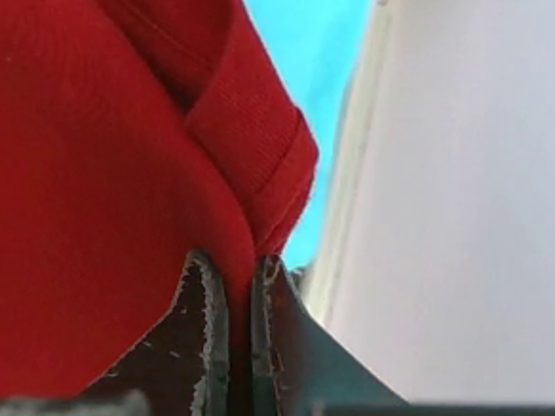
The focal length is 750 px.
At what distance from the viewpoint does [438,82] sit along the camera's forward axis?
47.0cm

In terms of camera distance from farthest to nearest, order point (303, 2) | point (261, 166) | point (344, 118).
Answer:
point (344, 118) > point (303, 2) > point (261, 166)

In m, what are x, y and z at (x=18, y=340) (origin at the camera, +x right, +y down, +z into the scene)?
(-0.057, 0.029, 0.163)

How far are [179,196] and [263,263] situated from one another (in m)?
0.02

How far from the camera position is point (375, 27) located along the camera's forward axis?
19.31 inches

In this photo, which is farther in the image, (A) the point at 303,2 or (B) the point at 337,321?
(B) the point at 337,321

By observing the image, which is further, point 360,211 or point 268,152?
point 360,211

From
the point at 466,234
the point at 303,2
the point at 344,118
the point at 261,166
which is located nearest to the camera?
the point at 261,166

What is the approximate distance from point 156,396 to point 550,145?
367 millimetres

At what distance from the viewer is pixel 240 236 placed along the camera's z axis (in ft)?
0.46

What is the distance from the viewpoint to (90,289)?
0.16 meters

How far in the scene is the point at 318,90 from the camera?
404mm

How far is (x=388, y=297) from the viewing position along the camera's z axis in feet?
1.50

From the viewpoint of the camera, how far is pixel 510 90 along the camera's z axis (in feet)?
1.42

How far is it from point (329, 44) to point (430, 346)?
7.08 inches

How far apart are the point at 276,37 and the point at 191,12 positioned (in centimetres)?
23.7

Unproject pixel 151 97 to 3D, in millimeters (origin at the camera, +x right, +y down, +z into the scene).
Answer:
(-25, -22, 146)

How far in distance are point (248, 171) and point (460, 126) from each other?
33.0 centimetres

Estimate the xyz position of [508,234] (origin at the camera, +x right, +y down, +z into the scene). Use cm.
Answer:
(12.6, 1.4, 41.2)

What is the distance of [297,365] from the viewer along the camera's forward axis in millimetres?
90

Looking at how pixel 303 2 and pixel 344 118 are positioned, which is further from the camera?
pixel 344 118

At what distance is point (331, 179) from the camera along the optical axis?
444 mm

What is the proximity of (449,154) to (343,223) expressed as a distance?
0.08 metres
